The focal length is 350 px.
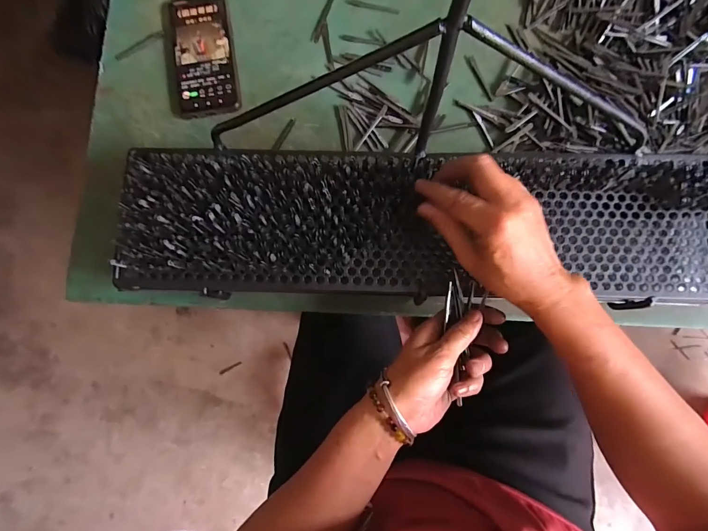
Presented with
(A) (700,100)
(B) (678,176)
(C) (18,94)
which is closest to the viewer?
(B) (678,176)

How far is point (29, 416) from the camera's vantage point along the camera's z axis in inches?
41.82

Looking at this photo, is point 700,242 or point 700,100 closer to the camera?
point 700,242

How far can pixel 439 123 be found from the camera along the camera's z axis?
1.404ft

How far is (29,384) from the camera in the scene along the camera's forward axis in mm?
1067

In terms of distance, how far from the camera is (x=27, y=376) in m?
1.080

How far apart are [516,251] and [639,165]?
0.199 m

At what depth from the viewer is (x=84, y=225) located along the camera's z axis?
434mm

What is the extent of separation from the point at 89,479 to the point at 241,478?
446mm

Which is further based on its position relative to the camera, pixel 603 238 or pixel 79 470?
pixel 79 470

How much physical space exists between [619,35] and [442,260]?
0.362 meters

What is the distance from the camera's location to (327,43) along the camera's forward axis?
0.462 metres

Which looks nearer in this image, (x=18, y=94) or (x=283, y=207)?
(x=283, y=207)

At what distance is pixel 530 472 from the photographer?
37.3 cm

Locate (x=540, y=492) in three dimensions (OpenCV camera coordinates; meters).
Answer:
(0.200, 0.242, 0.360)

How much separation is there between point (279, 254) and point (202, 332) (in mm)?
794

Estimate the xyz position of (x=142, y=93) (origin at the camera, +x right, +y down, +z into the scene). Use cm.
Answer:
(-26.8, -21.9, 47.3)

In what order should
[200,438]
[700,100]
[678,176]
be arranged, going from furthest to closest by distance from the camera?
[200,438] > [700,100] > [678,176]

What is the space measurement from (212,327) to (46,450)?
1.932 ft

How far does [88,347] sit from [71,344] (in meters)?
0.060

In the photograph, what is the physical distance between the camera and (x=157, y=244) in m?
0.344

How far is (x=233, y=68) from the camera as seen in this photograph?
0.456 metres

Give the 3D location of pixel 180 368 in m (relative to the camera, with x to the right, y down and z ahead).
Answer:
(-0.492, 0.296, 1.031)
